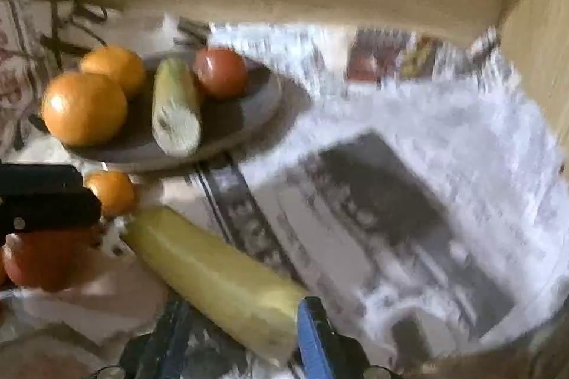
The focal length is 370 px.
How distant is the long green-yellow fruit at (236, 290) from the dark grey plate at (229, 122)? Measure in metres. 0.170 m
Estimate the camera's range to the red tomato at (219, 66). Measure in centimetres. 28.2 cm
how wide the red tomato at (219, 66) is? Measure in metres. 0.044 m
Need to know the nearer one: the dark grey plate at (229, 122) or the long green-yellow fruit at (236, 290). the long green-yellow fruit
